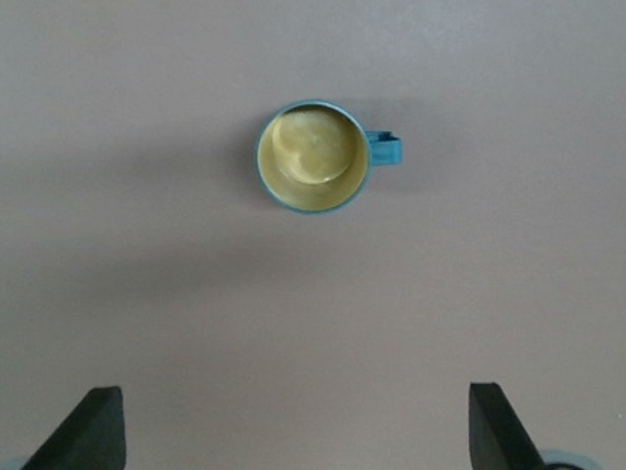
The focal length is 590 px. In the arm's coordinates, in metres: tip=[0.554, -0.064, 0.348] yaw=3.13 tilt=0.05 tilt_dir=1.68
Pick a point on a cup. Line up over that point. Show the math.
Cup: pixel (318, 153)
Going straight down, the gripper lands at: (317, 182)
Offset right in the image ≈ 0.002 m
Offset up in the image ≈ 0.026 m
Image right, in the arm's axes = (cos(yaw), sin(yaw)) = (cos(3.13), sin(3.13)) = (-1.000, 0.012)
Image up, in the arm's axes = (-sin(yaw), cos(yaw)) = (-0.012, -1.000)
Move = offset right · image right + offset up · image up = 0.002 · (-1.000, 0.012) + 0.026 · (-0.012, -1.000) = (-0.002, -0.026) m
Target = tip + move = (0.554, -0.064) + (-0.002, -0.026) = (0.552, -0.090) m
Distance to move = √((-0.002)² + (-0.026)²) = 0.026 m
Lined up to begin with (within 0.02 m)? 0.026 ≥ 0.02, so no
